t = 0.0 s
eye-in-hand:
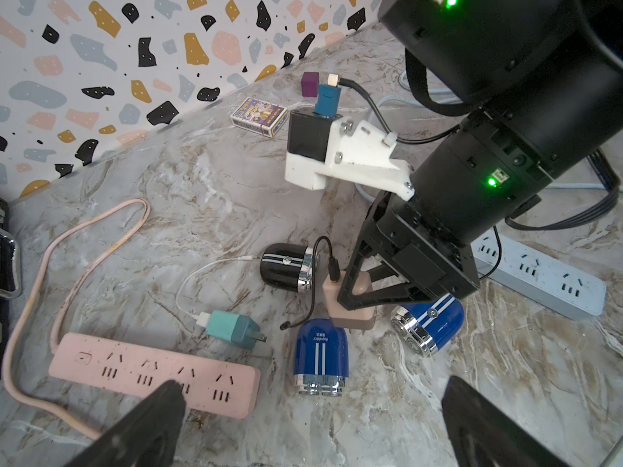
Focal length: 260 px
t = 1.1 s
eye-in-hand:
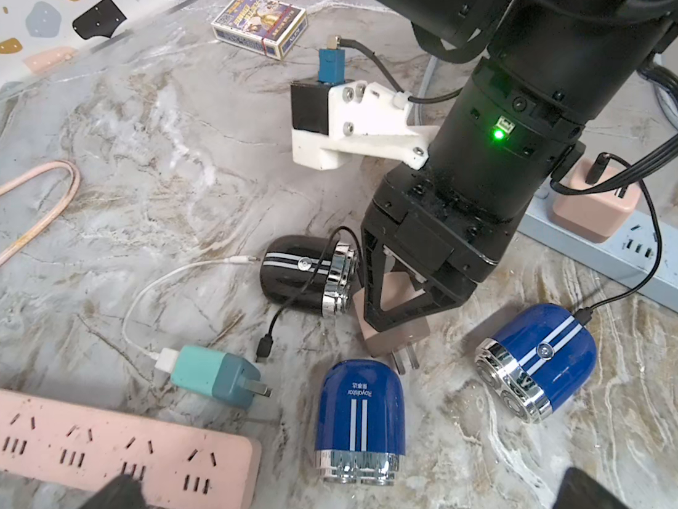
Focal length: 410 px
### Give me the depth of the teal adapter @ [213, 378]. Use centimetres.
Approx. 26 cm.

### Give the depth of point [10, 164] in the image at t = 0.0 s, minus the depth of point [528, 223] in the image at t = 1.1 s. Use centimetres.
12 cm.

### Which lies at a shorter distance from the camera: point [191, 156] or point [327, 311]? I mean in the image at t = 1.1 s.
Point [327, 311].

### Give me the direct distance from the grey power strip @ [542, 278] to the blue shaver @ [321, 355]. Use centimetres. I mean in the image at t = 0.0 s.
Approx. 26 cm.

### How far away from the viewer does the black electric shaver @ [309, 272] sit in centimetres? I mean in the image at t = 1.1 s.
Approx. 30 cm.

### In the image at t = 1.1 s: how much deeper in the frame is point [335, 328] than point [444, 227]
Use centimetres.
Approx. 12 cm.

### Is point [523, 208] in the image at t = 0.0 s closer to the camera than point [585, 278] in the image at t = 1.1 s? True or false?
True.

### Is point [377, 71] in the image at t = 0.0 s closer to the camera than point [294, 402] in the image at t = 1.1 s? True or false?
False.

